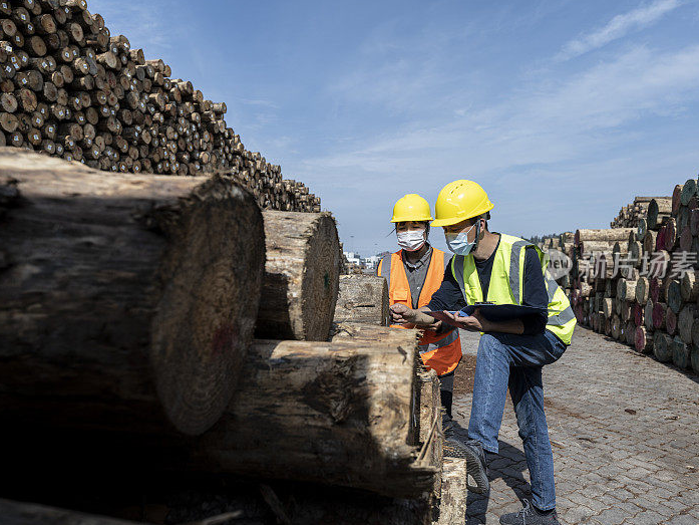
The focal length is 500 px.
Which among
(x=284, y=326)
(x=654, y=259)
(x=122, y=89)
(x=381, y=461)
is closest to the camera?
(x=381, y=461)

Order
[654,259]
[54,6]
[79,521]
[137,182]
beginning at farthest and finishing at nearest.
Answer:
[654,259] > [54,6] > [137,182] > [79,521]

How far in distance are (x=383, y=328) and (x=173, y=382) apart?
1542 mm

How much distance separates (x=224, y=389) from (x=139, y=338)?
51 centimetres

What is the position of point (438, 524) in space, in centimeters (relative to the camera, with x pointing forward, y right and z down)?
(250, 45, 132)

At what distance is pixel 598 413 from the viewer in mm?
5880

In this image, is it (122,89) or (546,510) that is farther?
(122,89)

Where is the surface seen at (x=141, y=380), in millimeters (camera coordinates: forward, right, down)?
(1169, -480, 274)

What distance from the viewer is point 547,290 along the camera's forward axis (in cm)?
319

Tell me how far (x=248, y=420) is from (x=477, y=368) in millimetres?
2007

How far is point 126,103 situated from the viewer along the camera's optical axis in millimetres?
6228

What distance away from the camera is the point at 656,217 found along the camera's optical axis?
9988 millimetres

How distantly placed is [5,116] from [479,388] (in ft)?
15.8

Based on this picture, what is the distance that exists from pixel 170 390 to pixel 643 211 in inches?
700

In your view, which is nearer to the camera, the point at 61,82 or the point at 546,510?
the point at 546,510

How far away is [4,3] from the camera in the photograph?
4683mm

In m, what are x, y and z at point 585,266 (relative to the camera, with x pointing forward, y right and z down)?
(13.59, 6.51, 0.11)

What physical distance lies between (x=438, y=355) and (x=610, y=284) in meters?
9.78

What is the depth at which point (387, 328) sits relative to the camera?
269cm

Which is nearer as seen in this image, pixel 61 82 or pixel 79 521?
pixel 79 521

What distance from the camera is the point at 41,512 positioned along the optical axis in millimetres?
1020

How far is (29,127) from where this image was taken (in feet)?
16.4

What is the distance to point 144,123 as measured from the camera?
6494mm
